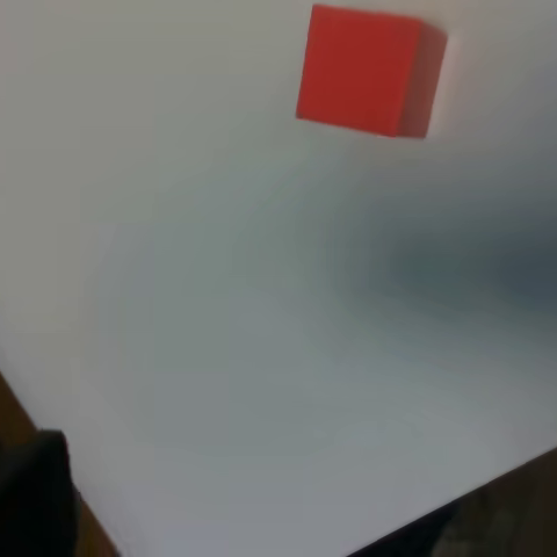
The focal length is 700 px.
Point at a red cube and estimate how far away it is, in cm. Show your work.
Location: (367, 70)
Edges: (304, 60), (438, 83)
Size in pixels = sqrt((438 - 304)^2 + (83 - 60)^2) = 136 px
Actual size ≈ 4.9 cm
Distance from the camera = focal length * actual size / size in pixels = 700 * 4.9 / 136 = 25.2 cm
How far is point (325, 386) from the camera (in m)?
0.297
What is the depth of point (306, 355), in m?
0.298
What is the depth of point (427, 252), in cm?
26.8
